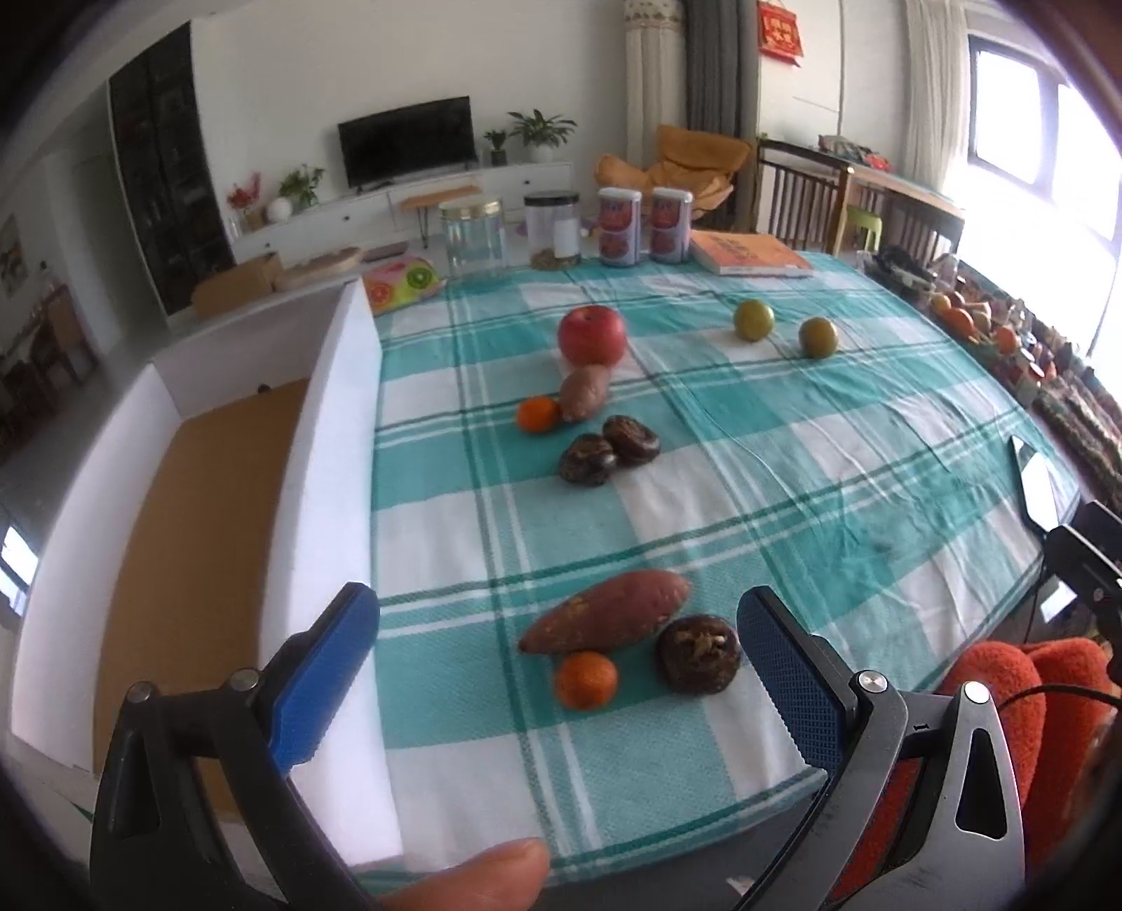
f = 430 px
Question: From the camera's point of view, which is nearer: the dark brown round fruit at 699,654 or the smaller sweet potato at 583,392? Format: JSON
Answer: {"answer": "dark brown round fruit"}

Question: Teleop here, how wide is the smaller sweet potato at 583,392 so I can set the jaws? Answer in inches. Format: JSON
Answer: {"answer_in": 1.6}

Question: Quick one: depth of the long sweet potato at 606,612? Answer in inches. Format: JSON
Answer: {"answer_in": 8.4}

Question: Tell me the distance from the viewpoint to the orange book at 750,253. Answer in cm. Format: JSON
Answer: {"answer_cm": 61.3}

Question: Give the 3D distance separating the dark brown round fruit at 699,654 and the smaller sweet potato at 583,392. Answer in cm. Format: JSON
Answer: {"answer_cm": 21.7}

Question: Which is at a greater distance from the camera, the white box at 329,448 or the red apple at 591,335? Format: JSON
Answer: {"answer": "red apple"}

